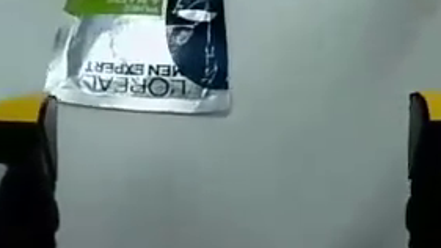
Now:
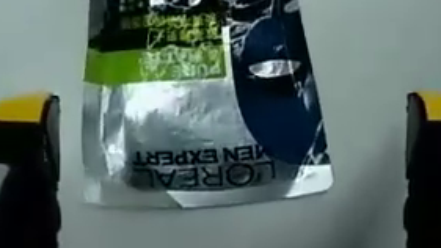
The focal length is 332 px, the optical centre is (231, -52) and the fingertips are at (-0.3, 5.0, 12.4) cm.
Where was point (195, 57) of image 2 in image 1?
[142, 1]
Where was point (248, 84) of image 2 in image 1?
[175, 24]
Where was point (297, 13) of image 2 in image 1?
out of view
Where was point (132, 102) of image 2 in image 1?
[92, 29]
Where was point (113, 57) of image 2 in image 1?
out of view
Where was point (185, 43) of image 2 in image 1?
out of view
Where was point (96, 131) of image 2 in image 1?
[63, 47]
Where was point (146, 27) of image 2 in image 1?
out of view
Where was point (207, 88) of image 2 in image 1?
[146, 23]
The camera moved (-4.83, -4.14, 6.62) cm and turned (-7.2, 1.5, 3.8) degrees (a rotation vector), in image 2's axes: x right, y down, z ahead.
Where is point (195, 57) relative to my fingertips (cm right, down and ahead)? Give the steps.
Same point in image 1: (142, 1)
Lens distortion: small
Without the rotation = (142, 1) rotated by (7.2, -1.5, -3.8) degrees = (136, -35)
Parallax in y = -35 - 57 = -92 px
Pixels from centre = -35 - (-52) = 17 px
Depth = (focal length * move down - pixels from centre * move ahead) / parallax = (332 * (-4.14) - 17 * 6.62) / (-92) = (-1374.48 - 112.54) / (-92) = -1487.02 / (-92) = 16.2 cm
Right of the camera ≈ -1.8 cm
Down from the camera ≈ 5.5 cm
Offset = (right, down, depth) - fingertips = (-1.8, 5.5, 16.2) - (-0.3, 5.0, 12.4) = (-1.5, 0.5, 3.8) cm
Would the fingertips close on that exact spot? no
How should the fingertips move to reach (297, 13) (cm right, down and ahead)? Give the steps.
Same point in image 1: out of view, so can't triangulate
Estimated depth ≈ 17.7 cm
Right of the camera ≈ 3.6 cm
Down from the camera ≈ 3.6 cm
Offset = (right, down, depth) - fingertips = (3.6, 3.6, 17.7) - (-0.3, 5.0, 12.4) = (3.9, -1.4, 5.3) cm
Would the fingertips close on that exact spot? no
